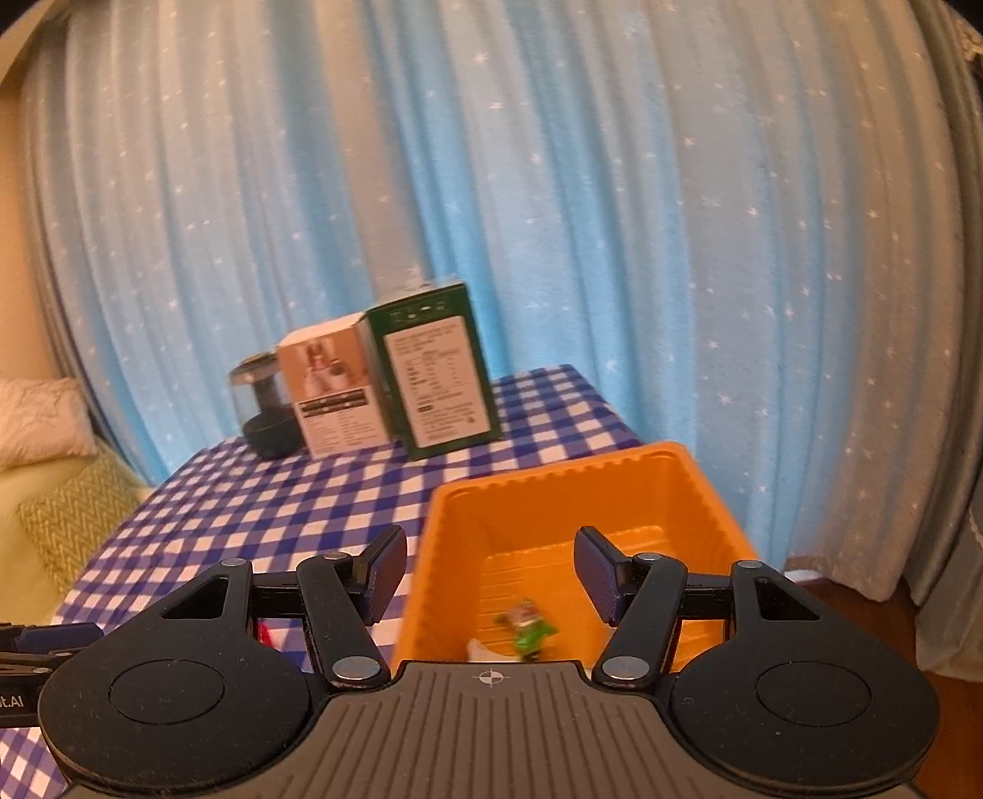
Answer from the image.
Q: Would the part of the blue-and-white checked cloth seen at 230,503 be in the half of this photo touching the neighbouring image if the neighbour went on the left?
A: yes
Q: Is the claim 'the blue-and-white checked cloth seen at 230,503 is not on the left side of the photo' correct?
A: no
